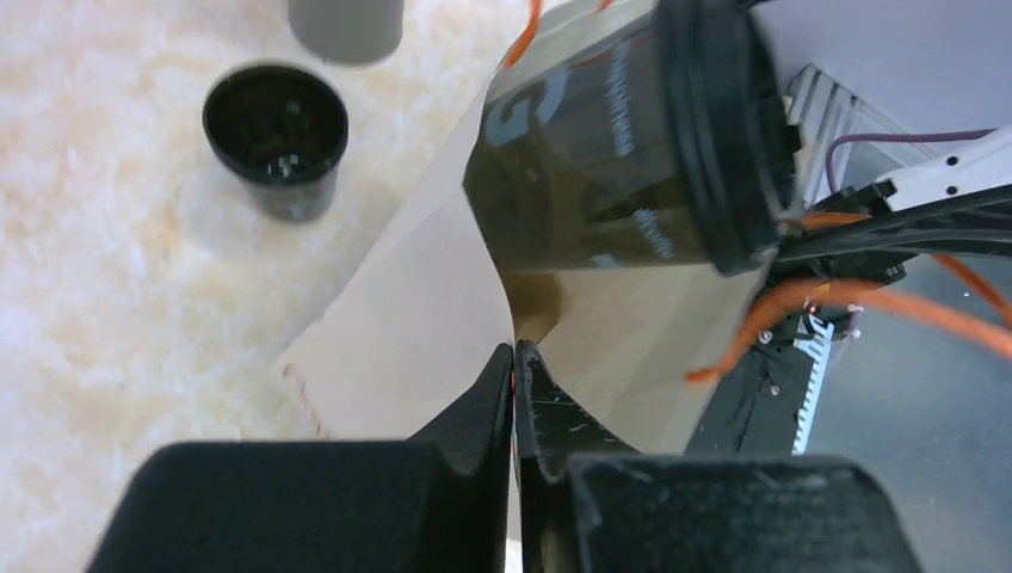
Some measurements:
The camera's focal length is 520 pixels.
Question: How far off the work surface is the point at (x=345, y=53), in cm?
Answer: It's 1.6 cm up.

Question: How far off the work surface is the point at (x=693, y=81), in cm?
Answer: It's 34.0 cm up.

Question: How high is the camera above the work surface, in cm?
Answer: The camera is at 42.5 cm.

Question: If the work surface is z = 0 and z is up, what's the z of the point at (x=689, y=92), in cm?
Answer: It's 33.9 cm up.

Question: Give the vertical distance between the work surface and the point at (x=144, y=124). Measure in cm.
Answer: It's 0.0 cm up.

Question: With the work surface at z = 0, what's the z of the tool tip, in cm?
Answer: The tips are 28.3 cm up.

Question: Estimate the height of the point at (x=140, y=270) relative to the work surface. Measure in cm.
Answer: Its height is 0.0 cm.

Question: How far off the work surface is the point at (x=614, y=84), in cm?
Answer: Its height is 32.6 cm.

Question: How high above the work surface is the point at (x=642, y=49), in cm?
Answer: It's 33.3 cm up.

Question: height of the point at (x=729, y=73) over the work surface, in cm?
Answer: Its height is 34.4 cm.

